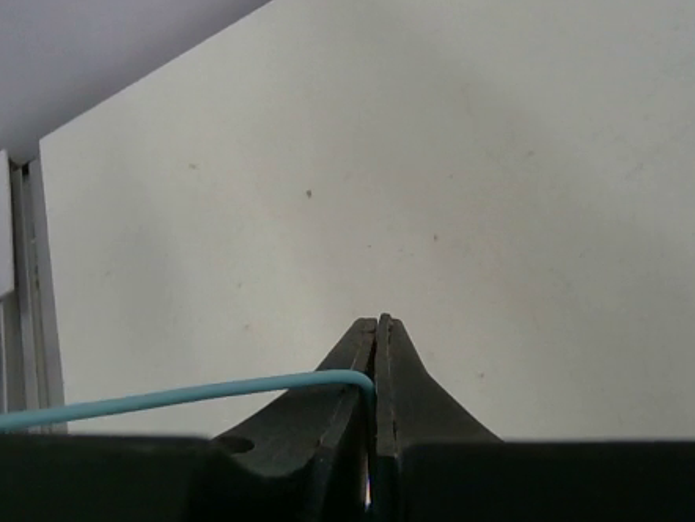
Prompt: Give me the depth of pixel <456, 412>. Round it.
Response: 9 cm

Prompt: How far is pixel <337, 21> away from pixel <191, 371>? Round it.
Response: 32 cm

Prompt: quick check: pixel <191, 371> or pixel <36, 32> closer to cam?
Response: pixel <191, 371>

